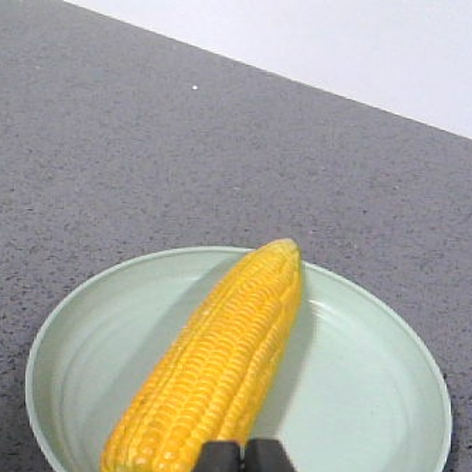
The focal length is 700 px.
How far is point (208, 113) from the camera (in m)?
0.541
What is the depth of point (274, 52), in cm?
63.4
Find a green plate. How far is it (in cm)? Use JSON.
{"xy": [372, 394], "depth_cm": 32.7}
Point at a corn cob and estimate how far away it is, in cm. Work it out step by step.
Location: (211, 359)
Opposite edges: (170, 349), (259, 411)
Apparent size = √((259 - 170)² + (411 - 349)²) = 108 px
Physical size ≈ 4.8 cm
Depth = focal length × physical size / apparent size = 700 × 4.8 / 108 = 31.1 cm
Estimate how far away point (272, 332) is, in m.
0.319
